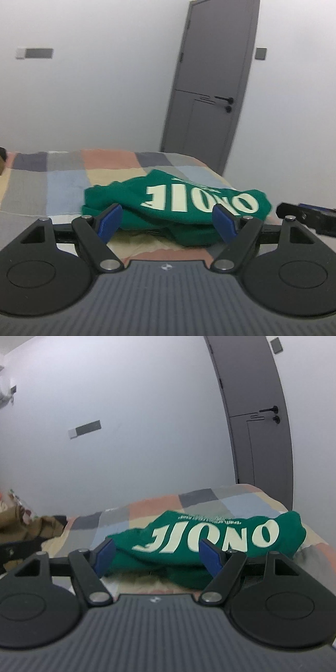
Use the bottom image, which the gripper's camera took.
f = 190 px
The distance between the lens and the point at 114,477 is 191.4 cm.
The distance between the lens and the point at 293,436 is 97.2 cm.
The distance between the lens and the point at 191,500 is 88.8 cm.
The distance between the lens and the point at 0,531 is 64.5 cm.
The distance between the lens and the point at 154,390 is 168.6 cm.
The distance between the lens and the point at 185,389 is 171.9 cm.
